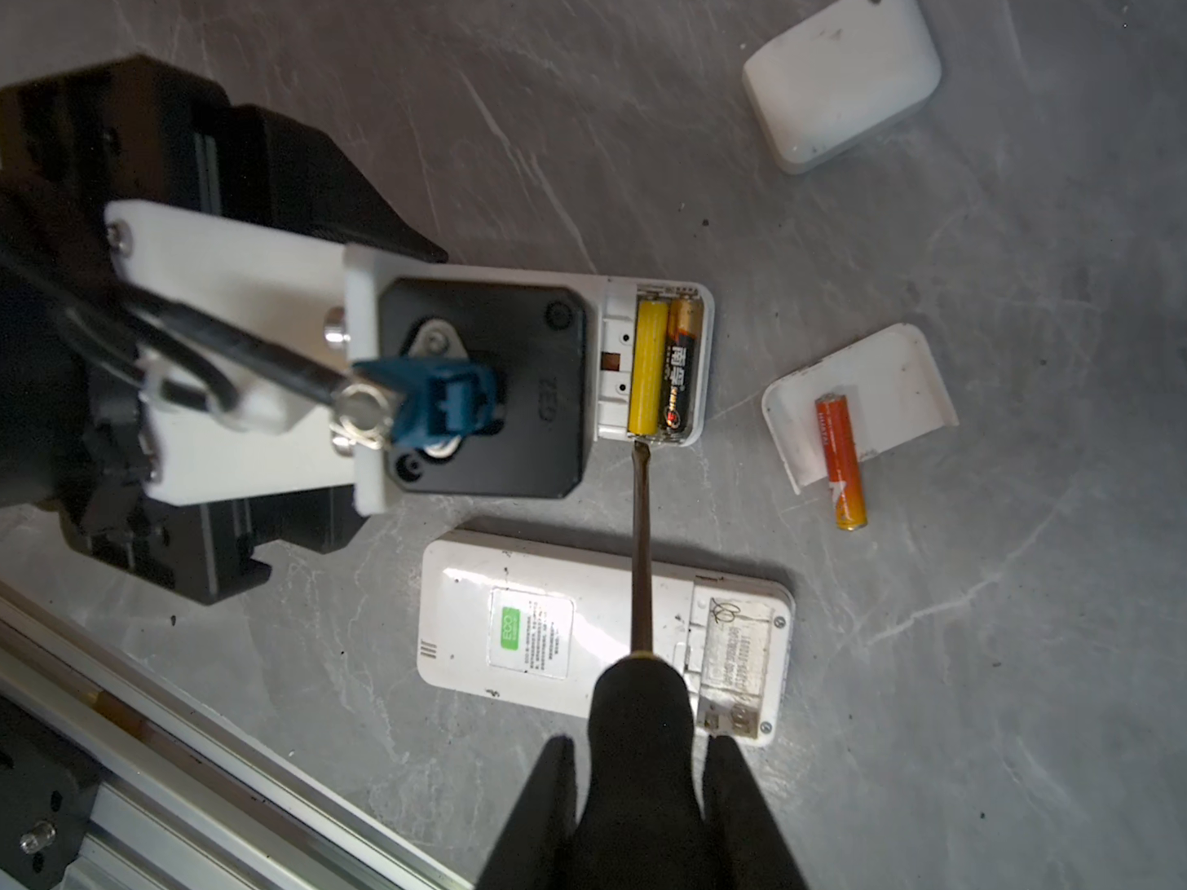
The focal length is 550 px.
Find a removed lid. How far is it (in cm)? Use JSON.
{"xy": [891, 374], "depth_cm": 18.5}
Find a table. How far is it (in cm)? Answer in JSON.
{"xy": [1145, 654], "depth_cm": 18.3}
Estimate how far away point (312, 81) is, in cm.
21.6
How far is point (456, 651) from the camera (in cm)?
20.7
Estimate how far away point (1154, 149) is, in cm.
17.0
